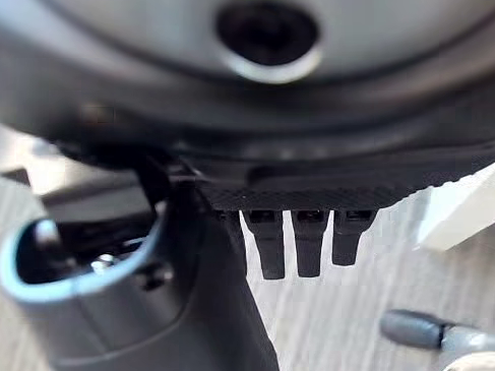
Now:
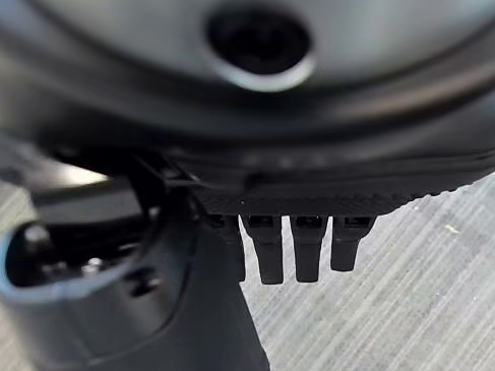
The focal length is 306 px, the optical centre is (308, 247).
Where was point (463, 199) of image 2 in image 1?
hidden
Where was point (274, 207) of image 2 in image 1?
on the gripper
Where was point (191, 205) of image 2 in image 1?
on the gripper
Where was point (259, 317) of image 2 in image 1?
hidden
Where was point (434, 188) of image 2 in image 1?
on the gripper
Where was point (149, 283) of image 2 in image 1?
on the gripper
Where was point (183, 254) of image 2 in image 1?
on the gripper
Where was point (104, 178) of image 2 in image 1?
moved
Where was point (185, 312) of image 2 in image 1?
on the gripper
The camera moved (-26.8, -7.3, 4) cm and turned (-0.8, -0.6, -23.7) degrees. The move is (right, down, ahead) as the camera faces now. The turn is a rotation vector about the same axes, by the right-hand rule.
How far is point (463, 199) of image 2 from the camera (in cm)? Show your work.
In image 1: hidden, so can't triangulate
Depth ≈ 64.9 cm
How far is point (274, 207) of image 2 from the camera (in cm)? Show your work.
In image 1: it moves with the camera, so can't triangulate
Depth ≈ 8.3 cm
